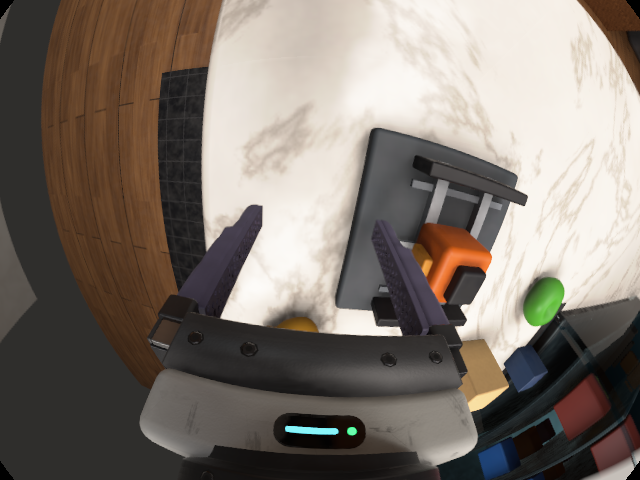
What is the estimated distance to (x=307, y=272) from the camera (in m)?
0.242

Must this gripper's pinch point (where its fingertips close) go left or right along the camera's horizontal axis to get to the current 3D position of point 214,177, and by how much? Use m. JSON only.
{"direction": "left", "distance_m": 0.096}

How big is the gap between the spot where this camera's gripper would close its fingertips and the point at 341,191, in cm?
4.9

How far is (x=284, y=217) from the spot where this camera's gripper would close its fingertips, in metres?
0.056

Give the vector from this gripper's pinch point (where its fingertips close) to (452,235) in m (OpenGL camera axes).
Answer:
(0.105, -0.009, 0.004)

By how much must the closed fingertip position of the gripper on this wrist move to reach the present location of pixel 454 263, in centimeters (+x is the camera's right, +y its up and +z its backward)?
(9.5, -2.9, 2.2)

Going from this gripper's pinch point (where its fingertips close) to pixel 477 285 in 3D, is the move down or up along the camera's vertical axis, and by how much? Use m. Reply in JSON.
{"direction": "down", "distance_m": 0.045}

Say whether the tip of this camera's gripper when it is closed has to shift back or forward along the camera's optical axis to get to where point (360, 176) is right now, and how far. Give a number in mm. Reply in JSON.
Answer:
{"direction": "forward", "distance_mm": 28}

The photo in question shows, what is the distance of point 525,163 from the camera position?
0.179 m

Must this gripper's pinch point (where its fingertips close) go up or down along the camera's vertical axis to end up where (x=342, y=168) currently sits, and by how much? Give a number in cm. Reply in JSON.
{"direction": "up", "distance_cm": 4.8}

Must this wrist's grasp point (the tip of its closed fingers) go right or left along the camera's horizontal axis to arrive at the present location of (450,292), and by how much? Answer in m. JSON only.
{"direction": "right", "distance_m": 0.095}

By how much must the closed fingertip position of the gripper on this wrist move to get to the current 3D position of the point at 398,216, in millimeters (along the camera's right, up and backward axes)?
(67, 7, -22)

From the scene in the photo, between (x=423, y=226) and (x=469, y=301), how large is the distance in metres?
0.072

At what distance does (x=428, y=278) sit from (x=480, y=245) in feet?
0.172

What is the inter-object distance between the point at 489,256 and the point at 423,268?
0.180 ft

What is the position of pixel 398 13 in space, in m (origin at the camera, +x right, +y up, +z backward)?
(0.066, 0.191, -0.124)

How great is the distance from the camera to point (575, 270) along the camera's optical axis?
0.253 metres

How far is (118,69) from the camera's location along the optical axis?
0.777 m

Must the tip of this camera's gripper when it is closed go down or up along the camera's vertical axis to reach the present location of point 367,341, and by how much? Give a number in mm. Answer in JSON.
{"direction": "down", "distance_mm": 41}

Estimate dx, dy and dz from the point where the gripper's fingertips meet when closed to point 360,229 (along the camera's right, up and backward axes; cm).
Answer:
(3.5, -0.4, -2.8)
